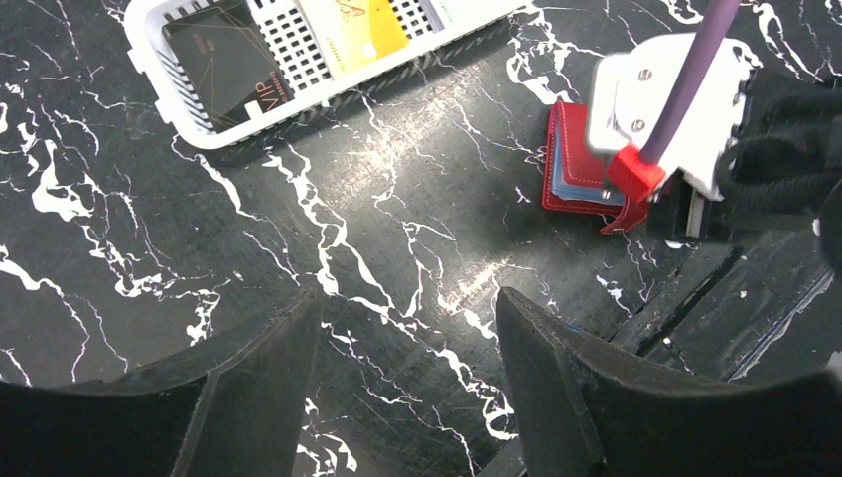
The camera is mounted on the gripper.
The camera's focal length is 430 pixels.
**Which side of the frame should the arm head for if it wants to touch the black card @ <224, 62>: left or right?**
left

**Would a leftward swipe starting at the black card @ <224, 62>, as seen by the camera, head toward the orange card @ <352, 25>?**
no

